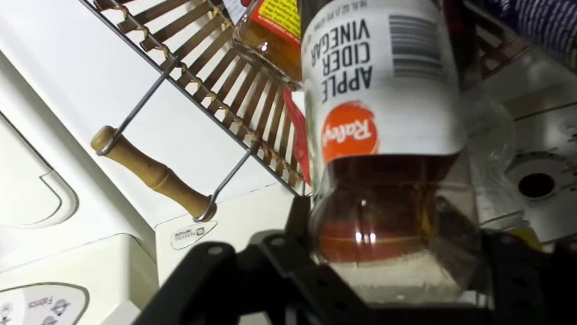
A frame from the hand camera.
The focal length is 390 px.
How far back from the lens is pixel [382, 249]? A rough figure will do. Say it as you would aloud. one hundred sixteen millimetres
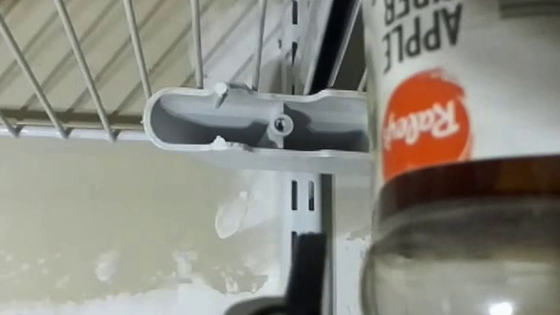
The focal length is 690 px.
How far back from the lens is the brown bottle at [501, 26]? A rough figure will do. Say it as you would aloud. one hundred twenty-seven millimetres
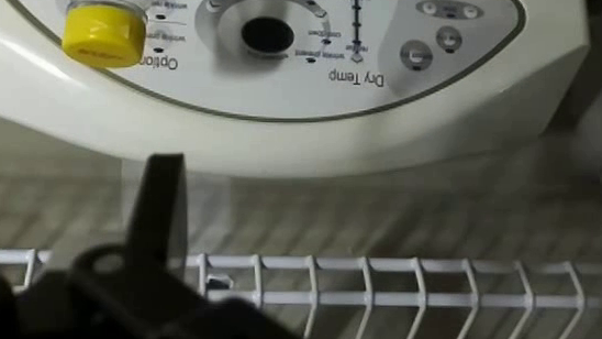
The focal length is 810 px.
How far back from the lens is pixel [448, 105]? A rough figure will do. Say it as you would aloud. five hundred fifty-four millimetres
